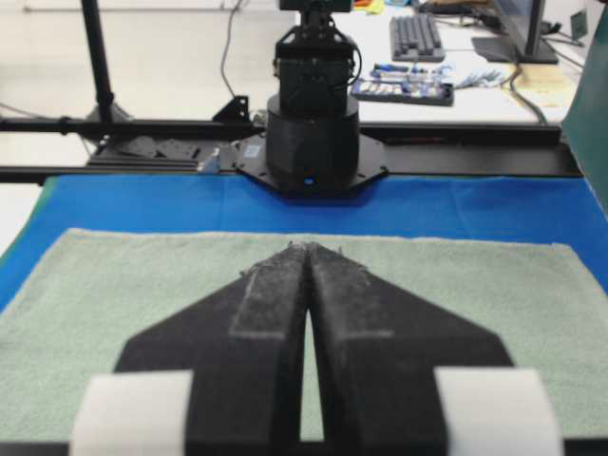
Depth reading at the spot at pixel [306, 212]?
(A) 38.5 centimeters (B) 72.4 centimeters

(B) 72.4 centimeters

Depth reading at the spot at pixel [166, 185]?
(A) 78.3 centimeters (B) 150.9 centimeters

(A) 78.3 centimeters

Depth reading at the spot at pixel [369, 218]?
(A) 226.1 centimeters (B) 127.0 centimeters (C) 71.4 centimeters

(C) 71.4 centimeters

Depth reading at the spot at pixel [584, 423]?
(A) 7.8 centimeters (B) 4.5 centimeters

(A) 7.8 centimeters

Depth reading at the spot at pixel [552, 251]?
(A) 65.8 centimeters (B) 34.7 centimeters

(A) 65.8 centimeters

